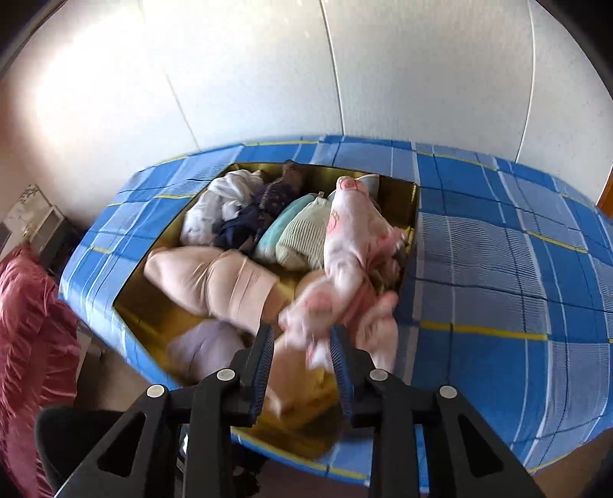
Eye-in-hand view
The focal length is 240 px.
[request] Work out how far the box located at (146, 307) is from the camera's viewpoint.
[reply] It's about 24.6 centimetres away.
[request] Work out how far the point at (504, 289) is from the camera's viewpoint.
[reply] It's about 18.4 centimetres away.
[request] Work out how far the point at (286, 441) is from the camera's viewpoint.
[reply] It's about 16.7 centimetres away.
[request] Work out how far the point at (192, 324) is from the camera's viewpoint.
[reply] It's about 24.0 centimetres away.
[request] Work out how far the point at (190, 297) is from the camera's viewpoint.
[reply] It's about 22.2 centimetres away.
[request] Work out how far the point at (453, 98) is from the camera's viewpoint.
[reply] It's about 28.0 centimetres away.
